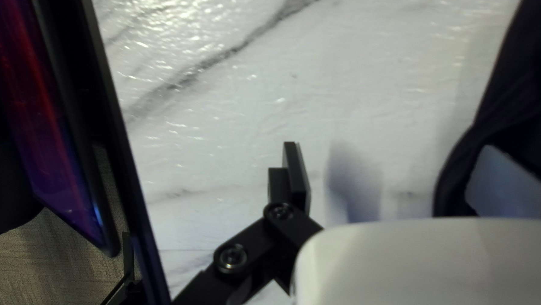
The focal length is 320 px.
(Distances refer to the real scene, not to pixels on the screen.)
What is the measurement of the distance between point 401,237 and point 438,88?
12.9cm

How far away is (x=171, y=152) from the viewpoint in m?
0.211

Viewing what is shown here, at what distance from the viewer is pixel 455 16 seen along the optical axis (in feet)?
0.537

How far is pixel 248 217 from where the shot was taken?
0.218m

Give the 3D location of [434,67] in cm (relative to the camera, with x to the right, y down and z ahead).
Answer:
(8.6, -4.5, 17.2)

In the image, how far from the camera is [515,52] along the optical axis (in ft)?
0.528

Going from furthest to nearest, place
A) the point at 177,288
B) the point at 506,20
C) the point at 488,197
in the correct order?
1. the point at 177,288
2. the point at 506,20
3. the point at 488,197

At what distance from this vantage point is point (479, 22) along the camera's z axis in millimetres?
163

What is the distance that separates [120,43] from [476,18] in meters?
0.197

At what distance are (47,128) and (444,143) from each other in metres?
0.273

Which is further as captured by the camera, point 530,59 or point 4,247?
point 4,247

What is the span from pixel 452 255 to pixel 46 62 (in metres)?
0.233

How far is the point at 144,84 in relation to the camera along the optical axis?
7.79 inches

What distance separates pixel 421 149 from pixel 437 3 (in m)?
0.077

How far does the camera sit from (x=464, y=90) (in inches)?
6.85

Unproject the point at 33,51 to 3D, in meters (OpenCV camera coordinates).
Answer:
(-0.159, -0.068, 0.206)

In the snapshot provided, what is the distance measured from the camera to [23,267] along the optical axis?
1.548 meters

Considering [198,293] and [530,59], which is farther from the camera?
[530,59]

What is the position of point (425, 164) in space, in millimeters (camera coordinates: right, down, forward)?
(90, 7, 190)

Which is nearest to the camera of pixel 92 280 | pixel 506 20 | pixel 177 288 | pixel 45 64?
pixel 506 20

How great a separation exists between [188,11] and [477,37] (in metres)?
0.154

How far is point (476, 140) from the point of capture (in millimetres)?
176

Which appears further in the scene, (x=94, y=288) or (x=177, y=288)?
(x=94, y=288)
